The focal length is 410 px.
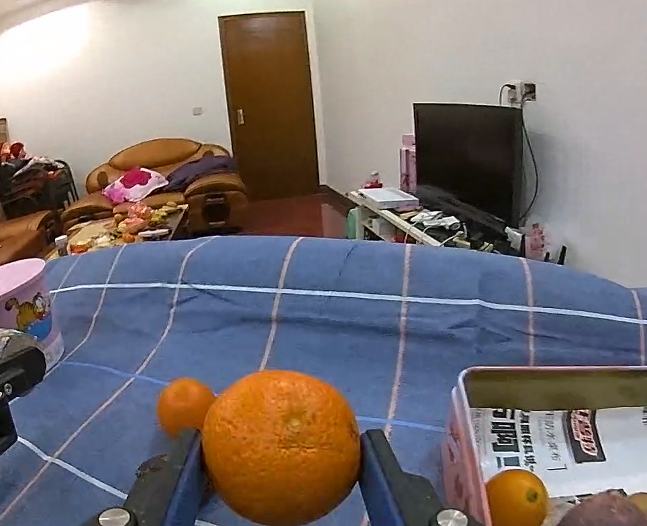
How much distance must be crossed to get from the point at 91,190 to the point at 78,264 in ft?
11.918

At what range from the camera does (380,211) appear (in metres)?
2.037

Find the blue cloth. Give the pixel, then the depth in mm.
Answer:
(275,328), 290 mm

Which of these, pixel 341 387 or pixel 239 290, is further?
pixel 239 290

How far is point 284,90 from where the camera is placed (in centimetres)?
408.4

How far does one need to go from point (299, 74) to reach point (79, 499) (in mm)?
4457

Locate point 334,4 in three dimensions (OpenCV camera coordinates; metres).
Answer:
(0.166, -2.402, 3.262)

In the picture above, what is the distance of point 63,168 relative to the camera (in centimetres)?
344.7

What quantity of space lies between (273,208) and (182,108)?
1.420 metres

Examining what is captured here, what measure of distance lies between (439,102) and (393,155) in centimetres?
71.4

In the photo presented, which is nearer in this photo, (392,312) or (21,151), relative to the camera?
(392,312)

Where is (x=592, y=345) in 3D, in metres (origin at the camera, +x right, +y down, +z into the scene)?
(0.184, 0.046, 0.232)

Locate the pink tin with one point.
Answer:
[470, 476]

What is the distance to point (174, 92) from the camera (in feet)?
12.387

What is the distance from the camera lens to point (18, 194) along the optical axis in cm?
309.1

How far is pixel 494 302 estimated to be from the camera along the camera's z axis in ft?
0.861

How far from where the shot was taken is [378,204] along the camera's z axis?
6.841 feet

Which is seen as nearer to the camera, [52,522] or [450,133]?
[52,522]

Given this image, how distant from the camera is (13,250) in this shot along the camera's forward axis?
2265 millimetres
